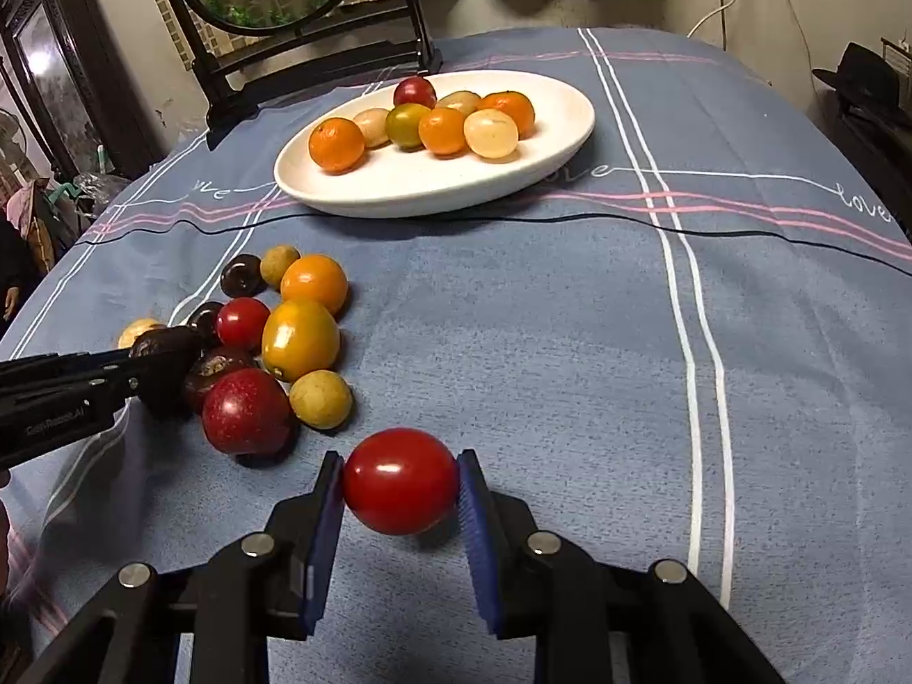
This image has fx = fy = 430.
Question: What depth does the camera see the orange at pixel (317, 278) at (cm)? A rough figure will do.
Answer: 22

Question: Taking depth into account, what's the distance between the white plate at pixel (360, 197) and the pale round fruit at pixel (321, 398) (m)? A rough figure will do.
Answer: 0.12

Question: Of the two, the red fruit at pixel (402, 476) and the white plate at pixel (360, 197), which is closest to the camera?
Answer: red fruit

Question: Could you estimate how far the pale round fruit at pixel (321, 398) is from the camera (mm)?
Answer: 173

